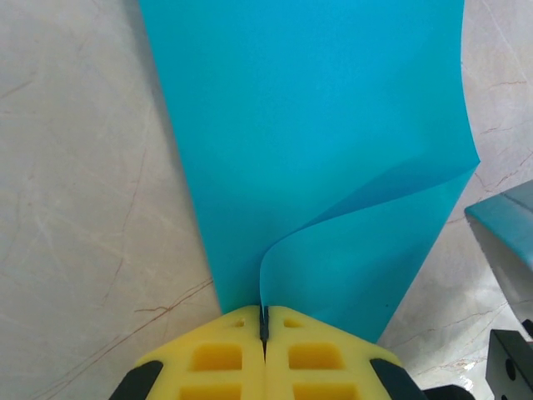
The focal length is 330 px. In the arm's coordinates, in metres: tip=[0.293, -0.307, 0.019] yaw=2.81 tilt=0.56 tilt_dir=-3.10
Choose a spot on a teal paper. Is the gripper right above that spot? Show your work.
Teal paper: pixel (316, 125)
Spot straight below the gripper: (261, 321)
Offset right in the picture ~ 0.016 m
Offset up in the picture ~ 0.054 m
Picture right, in the arm's axes = (cos(yaw), sin(yaw)) = (cos(2.81), sin(2.81)) = (-0.946, 0.326)
Picture up, in the arm's axes = (-sin(yaw), cos(yaw)) = (-0.326, -0.946)
Move = offset right * picture right + offset up * picture up = 0.016 * (-0.946, 0.326) + 0.054 * (-0.326, -0.946) = (-0.033, -0.046) m
New position = tip + move = (0.293, -0.307) + (-0.033, -0.046) = (0.260, -0.353) m
Distance to move = sqrt((-0.033)**2 + (-0.046)**2) = 0.057 m
Lined up (within 0.02 m)? 0.057 >= 0.02, so no
